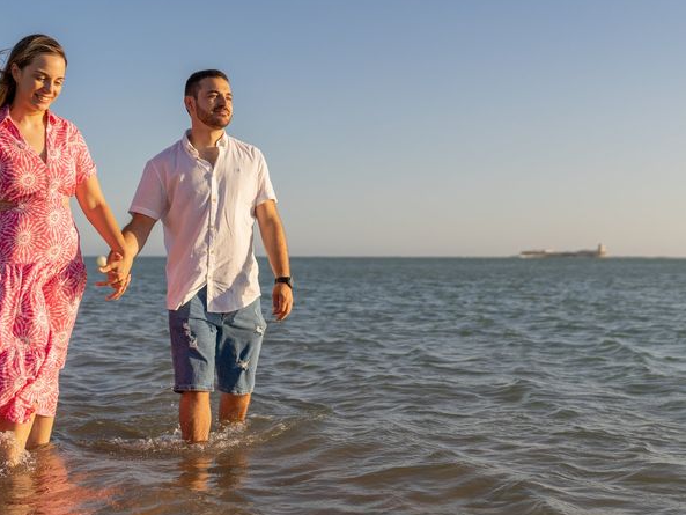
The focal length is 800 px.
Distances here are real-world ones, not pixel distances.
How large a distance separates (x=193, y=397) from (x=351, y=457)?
1051 millimetres

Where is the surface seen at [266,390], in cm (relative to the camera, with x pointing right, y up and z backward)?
(-72, -125, -751)

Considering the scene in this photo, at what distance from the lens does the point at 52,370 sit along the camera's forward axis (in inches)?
156

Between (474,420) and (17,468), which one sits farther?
(474,420)

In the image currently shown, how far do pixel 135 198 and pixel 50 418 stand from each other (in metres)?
1.25

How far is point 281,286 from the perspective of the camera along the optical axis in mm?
4610

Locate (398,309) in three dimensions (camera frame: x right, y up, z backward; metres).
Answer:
(1.41, -1.33, -20.39)

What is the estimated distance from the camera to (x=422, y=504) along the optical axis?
3.92m

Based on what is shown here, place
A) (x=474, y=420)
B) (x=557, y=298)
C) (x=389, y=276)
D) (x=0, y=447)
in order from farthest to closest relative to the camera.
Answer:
(x=389, y=276) > (x=557, y=298) > (x=474, y=420) > (x=0, y=447)

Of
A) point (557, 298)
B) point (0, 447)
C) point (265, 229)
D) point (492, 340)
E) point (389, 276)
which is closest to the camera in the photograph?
point (0, 447)

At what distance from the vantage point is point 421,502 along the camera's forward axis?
394 centimetres

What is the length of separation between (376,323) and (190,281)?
37.2ft

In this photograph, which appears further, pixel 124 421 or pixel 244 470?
pixel 124 421

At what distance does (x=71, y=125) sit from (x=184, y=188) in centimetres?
66

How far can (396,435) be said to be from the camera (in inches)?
213

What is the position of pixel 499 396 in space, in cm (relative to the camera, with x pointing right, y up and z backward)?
(137, -122, -702)

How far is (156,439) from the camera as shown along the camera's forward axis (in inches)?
207

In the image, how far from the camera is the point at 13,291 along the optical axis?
12.3ft

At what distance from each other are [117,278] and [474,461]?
2.30 m

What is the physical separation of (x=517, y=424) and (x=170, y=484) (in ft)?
8.99

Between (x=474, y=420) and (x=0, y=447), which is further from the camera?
(x=474, y=420)

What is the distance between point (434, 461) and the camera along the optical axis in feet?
15.3

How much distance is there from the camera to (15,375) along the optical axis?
3753 millimetres
